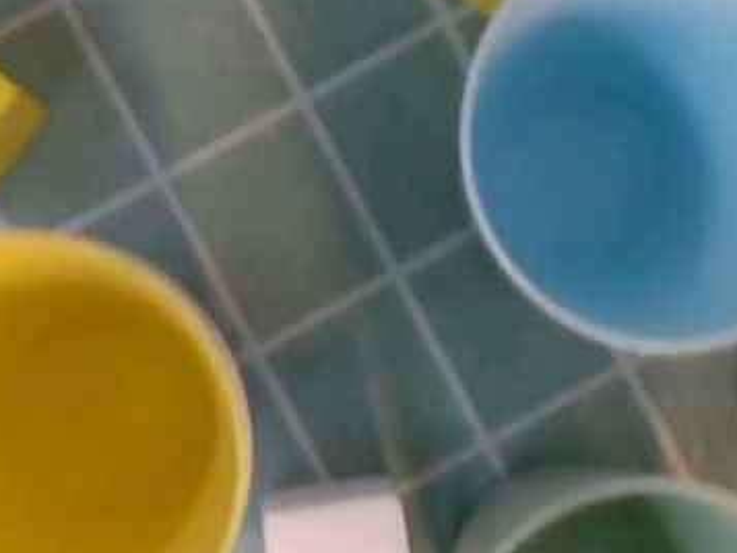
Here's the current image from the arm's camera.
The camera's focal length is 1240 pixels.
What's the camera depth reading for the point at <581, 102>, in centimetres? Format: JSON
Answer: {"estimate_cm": 31.5}
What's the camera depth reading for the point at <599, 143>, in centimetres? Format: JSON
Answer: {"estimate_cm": 31.5}
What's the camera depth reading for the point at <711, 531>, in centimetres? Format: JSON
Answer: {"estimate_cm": 28.6}
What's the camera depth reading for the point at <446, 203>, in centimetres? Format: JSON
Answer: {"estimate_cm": 32.1}
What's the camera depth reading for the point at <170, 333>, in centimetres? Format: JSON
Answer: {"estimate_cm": 29.4}
